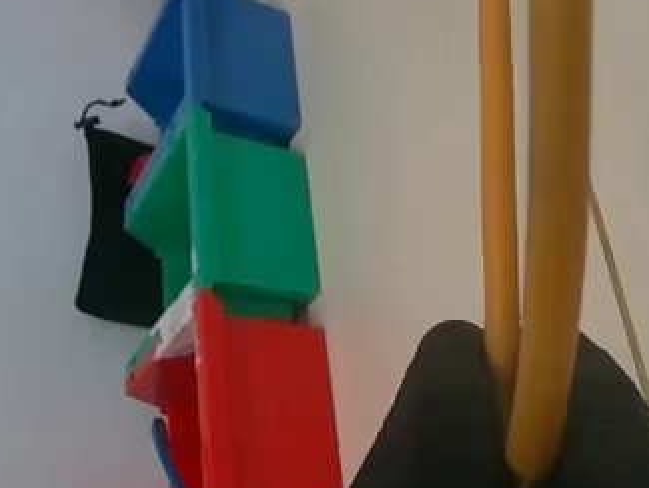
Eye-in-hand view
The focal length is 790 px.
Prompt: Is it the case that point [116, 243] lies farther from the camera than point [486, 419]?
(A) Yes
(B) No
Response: (A) Yes

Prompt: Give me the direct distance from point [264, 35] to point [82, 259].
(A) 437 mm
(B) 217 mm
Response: (B) 217 mm

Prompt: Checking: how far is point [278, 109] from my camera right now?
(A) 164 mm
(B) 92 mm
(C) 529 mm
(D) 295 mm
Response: (C) 529 mm

